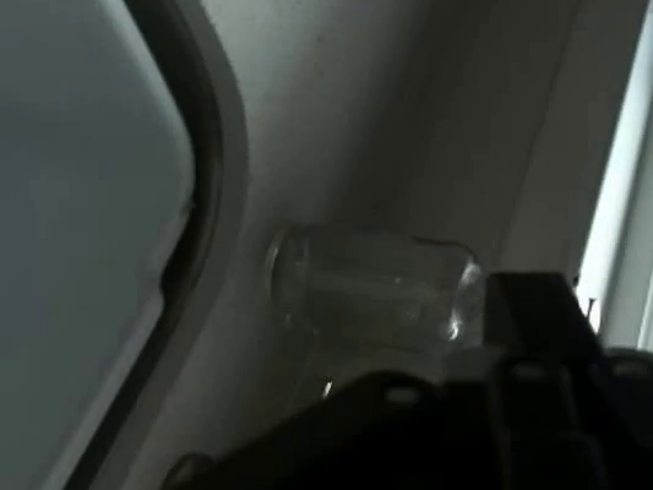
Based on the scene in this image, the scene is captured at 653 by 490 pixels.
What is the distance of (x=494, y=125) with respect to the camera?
712 millimetres

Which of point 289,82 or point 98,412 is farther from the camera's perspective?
point 289,82

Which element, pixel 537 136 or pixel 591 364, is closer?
pixel 591 364

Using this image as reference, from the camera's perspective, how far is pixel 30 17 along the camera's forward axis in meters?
0.456

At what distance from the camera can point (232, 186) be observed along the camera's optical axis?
536 millimetres

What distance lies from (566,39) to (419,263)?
310 mm

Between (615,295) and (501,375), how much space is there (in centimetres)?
59.8

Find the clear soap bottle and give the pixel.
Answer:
(379, 283)

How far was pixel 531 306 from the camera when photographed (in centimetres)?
15.0

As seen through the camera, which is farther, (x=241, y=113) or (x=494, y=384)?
(x=241, y=113)

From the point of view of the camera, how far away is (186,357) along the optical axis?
50.1 cm

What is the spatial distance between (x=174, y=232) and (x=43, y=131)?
103 mm

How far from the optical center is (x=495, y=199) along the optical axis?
669 millimetres

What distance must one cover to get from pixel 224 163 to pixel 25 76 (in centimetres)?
11.9

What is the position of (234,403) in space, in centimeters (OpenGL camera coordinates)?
(-5.5, -9.6, -54.5)

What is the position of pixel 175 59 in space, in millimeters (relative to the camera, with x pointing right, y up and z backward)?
(-83, 102, -497)

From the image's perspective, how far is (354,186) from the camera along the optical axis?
26.45 inches

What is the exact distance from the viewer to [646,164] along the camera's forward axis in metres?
0.762
